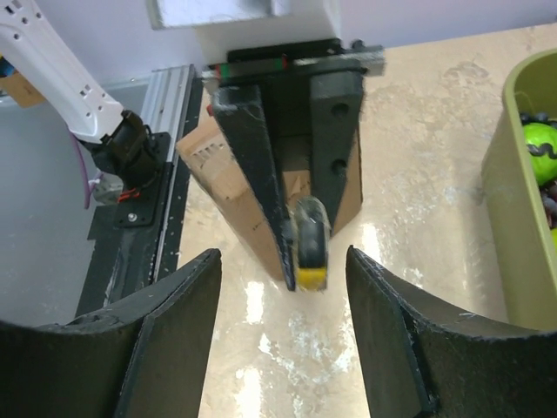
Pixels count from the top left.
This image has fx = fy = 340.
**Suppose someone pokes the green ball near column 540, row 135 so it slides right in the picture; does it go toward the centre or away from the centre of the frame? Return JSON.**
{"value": "away from the centre"}

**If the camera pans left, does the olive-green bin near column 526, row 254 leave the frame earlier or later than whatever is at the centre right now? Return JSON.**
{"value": "earlier"}

